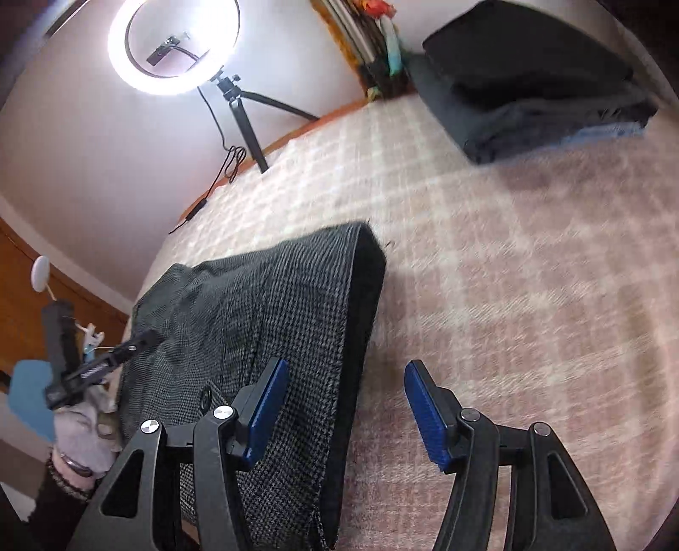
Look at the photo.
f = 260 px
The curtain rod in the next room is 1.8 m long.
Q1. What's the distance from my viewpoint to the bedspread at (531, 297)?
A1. Close to 10.9 centimeters.

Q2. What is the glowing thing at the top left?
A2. A ring light

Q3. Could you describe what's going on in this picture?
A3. A black gripper with blue tips is over a surface covered in a pale pinkish-beige checked cloth, close to a folded dark grey patterned garment. A lit ring light on a tripod and a stack of dark folded clothes are further back. At the left, a gloved hand holds another black device.

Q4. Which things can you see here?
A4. I can see a ring light on a tripod, a checked cloth, folded dark clothes, a grey patterned garment, a gloved hand holding a black device, and a black gripper with blue tips.

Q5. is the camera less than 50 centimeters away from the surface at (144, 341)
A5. Yes.

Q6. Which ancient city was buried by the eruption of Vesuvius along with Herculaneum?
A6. Pompeii

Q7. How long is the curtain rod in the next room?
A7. The curtain rod in the next room is 1.8 m long.

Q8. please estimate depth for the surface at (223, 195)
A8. I'd estimate 44.5 centimeters.

